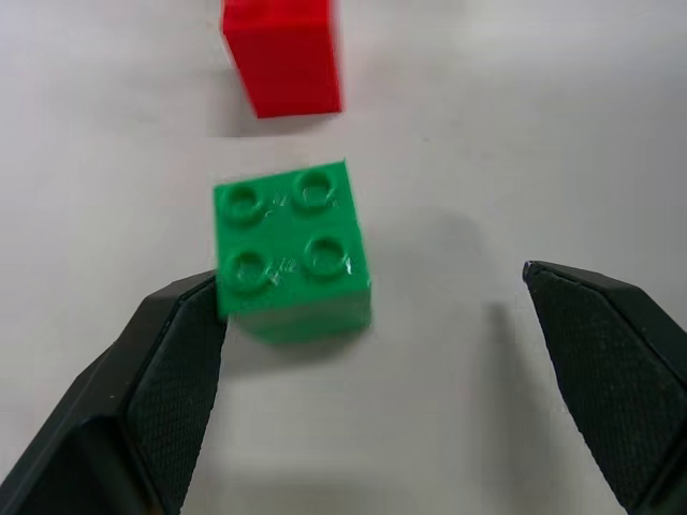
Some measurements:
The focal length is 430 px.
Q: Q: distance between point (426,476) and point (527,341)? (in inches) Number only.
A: 1.7
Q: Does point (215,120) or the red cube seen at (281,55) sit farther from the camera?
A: point (215,120)
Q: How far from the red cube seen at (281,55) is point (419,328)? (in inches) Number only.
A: 3.3
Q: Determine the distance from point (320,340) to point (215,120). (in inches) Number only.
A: 3.2
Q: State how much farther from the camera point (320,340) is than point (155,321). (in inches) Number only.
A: 1.5
